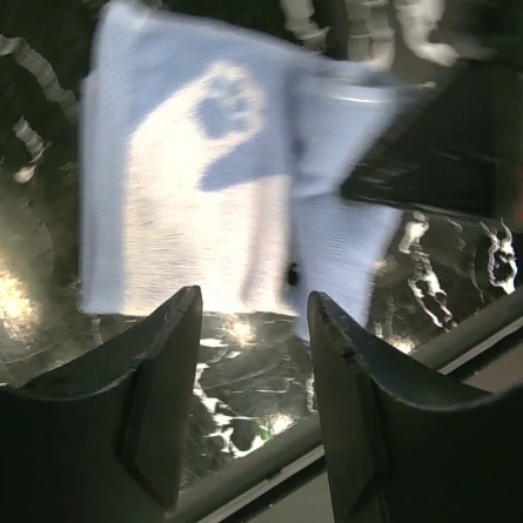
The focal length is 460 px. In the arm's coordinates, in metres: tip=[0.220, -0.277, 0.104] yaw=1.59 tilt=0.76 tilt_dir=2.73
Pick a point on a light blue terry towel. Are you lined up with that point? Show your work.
Light blue terry towel: pixel (215, 123)
Spot straight below the gripper: (190, 252)
Gap right in the image ≈ 0.012 m
Gap up in the image ≈ 0.063 m
Image right, in the arm's axes = (cos(yaw), sin(yaw)) = (cos(1.59), sin(1.59)) = (-0.019, 1.000)
Image up, in the arm's axes = (-sin(yaw), cos(yaw)) = (-1.000, -0.019)
Move = gap right × image right + gap up × image up = 0.012 × (-0.019, 1.000) + 0.063 × (-1.000, -0.019) = (-0.063, 0.011) m
Target = tip + move = (0.220, -0.277) + (-0.063, 0.011) = (0.157, -0.266) m
Length of the move = √((-0.063)² + 0.011²) = 0.064 m
Lined up (within 0.02 m)? 0.064 ≥ 0.02, so no
